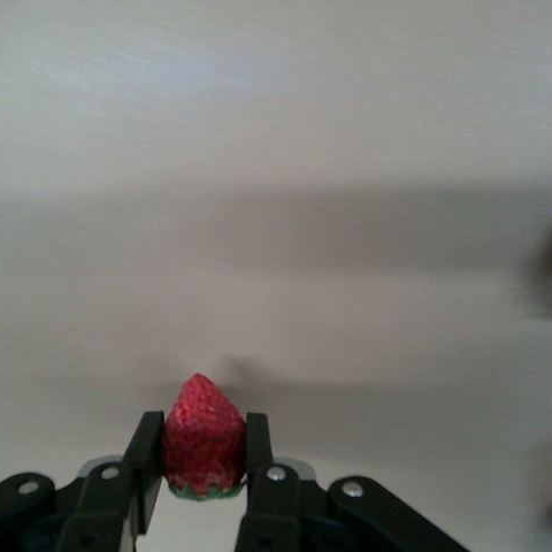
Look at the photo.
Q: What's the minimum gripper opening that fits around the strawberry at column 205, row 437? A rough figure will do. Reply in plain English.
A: The strawberry at column 205, row 437 is roughly 3 cm across.
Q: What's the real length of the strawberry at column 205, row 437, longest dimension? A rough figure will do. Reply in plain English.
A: The real-world length of the strawberry at column 205, row 437 comes to approximately 4 cm.
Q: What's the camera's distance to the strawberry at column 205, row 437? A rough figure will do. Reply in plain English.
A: Looking through the camera, the strawberry at column 205, row 437 is about 14 cm away.
